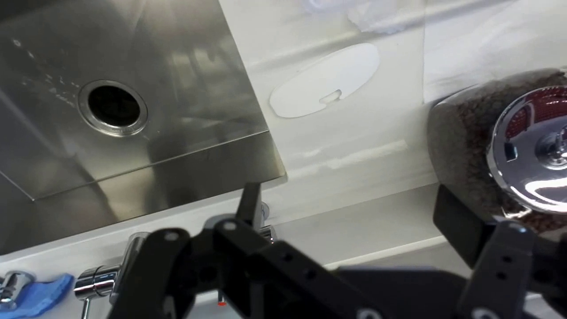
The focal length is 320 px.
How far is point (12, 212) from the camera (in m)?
0.687
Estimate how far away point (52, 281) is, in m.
0.652
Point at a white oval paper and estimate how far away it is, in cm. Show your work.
Location: (323, 79)
Endpoints: (276, 114), (377, 50)
Span in pixels = sqrt((377 - 276)**2 + (114 - 50)**2) = 120 px
Real span ~ 14.9 cm
Depth = focal length * real span / span in pixels = 320 * 14.9 / 120 = 39.7 cm
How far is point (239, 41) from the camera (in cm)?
37.0
